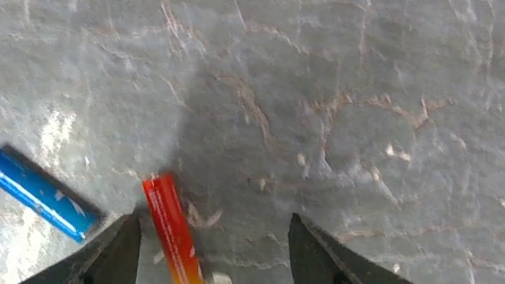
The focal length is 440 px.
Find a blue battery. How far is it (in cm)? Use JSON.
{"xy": [25, 184], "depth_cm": 14.2}
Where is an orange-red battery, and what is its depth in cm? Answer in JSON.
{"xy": [173, 233], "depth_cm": 14.9}
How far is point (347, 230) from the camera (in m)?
0.157
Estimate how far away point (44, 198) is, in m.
0.143
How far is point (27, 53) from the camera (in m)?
0.146
